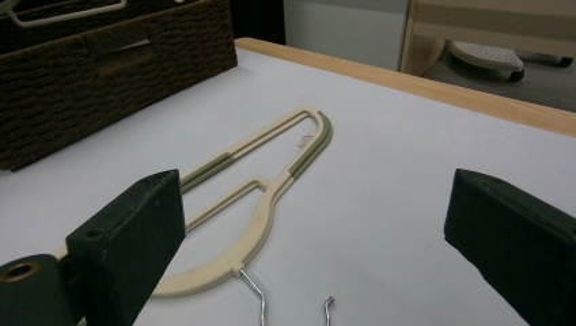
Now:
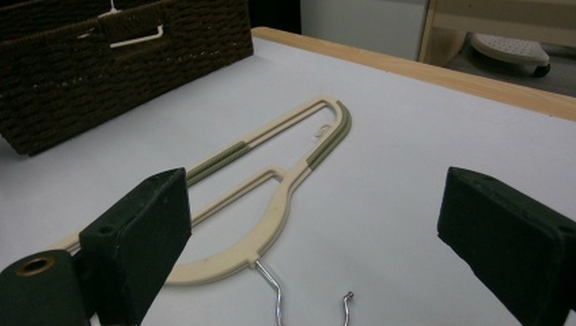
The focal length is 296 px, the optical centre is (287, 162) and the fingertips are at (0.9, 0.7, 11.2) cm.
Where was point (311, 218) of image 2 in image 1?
[294, 226]
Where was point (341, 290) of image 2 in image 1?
[325, 295]
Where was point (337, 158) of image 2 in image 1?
[319, 167]
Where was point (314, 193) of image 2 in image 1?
[297, 202]
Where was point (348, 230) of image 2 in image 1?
[330, 237]
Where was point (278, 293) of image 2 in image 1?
[262, 301]
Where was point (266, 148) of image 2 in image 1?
[250, 159]
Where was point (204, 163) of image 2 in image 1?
[189, 175]
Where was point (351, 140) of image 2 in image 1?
[332, 150]
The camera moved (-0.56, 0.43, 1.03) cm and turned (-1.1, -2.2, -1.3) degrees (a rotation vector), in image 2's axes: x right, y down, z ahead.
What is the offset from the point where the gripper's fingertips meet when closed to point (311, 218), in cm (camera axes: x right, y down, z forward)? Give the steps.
Match in image 1: (294, 226)
Lens distortion: small
With the camera's turn undone = (294, 226) rotated by (1.1, 2.2, 1.3) degrees = (304, 220)
Disparity in x = 304 - 311 = -7 px, too small to triangulate
Depth by eye: about 25.2 cm
Right of the camera = (x - centre x) * depth / focal length = (311 - 287) * 25.2 / 296 = 2.0 cm
Down from the camera = (y - centre y) * depth / focal length = (218 - 162) * 25.2 / 296 = 4.8 cm
From the fingertips = (right, down, depth) - fingertips = (2.0, 4.8, 25.2) - (0.9, 0.7, 11.2) = (1.1, 4.1, 14.0) cm
Is that point where the fingertips would close? no
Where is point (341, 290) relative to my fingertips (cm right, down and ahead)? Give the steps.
Match in image 1: (325, 295)
Lens distortion: small
With the camera's turn undone = (325, 295) rotated by (1.1, 2.2, 1.3) degrees = (333, 290)
Disparity in x = 333 - 341 = -8 px, too small to triangulate
Depth by eye: about 20.4 cm
Right of the camera = (x - centre x) * depth / focal length = (341 - 287) * 20.4 / 296 = 3.7 cm
Down from the camera = (y - centre y) * depth / focal length = (290 - 162) * 20.4 / 296 = 8.8 cm
From the fingertips = (right, down, depth) - fingertips = (3.7, 8.8, 20.4) - (0.9, 0.7, 11.2) = (2.8, 8.1, 9.2) cm
Is that point where the fingertips would close? no
